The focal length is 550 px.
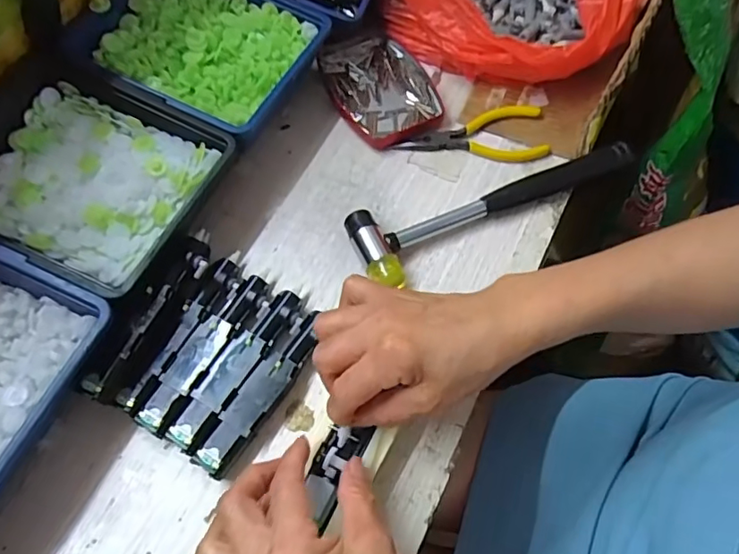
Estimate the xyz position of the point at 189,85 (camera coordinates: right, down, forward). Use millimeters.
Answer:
(-144, -153, 437)

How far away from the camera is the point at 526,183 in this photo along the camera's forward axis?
426mm

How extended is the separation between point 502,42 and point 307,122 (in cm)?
17.2

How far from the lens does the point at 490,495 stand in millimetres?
436

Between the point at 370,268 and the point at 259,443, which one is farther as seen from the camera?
the point at 370,268

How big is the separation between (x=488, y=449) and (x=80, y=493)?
0.301 m

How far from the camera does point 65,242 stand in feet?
1.224

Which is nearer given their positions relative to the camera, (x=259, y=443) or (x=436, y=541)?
(x=259, y=443)

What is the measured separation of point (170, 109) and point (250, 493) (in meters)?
0.273

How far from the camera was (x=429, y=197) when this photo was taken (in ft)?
1.426

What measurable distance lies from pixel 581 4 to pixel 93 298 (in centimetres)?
46.6

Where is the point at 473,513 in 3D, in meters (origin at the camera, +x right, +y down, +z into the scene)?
(0.082, 0.186, 0.431)

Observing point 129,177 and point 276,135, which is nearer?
point 129,177

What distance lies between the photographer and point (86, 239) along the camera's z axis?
377mm

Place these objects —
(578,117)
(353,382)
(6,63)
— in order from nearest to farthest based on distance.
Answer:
(353,382), (6,63), (578,117)

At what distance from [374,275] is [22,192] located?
0.815 ft

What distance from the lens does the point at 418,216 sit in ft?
1.400

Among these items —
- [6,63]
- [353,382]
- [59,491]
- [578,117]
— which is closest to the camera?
[353,382]

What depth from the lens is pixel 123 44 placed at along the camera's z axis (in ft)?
1.422

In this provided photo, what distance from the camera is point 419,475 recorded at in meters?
0.335

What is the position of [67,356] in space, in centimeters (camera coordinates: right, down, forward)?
(-18.2, 4.8, 33.0)

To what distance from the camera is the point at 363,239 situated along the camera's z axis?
39.2 centimetres

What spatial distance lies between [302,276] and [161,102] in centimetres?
16.3
